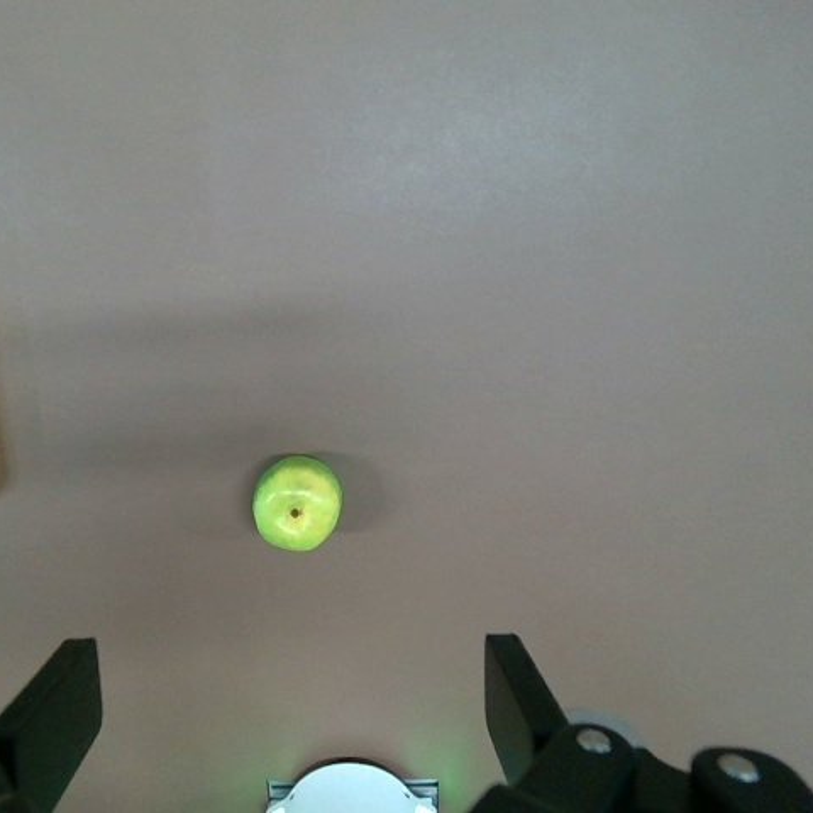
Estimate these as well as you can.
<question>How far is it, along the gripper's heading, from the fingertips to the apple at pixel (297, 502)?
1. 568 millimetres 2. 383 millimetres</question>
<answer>2</answer>
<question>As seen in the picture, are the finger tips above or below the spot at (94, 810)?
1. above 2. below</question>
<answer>1</answer>
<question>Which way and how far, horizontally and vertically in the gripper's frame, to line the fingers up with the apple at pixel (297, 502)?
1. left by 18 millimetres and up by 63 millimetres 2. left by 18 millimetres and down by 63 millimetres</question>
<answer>2</answer>
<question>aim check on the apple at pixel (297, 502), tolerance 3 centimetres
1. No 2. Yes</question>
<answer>1</answer>
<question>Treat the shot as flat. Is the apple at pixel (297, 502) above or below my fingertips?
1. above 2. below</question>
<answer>1</answer>
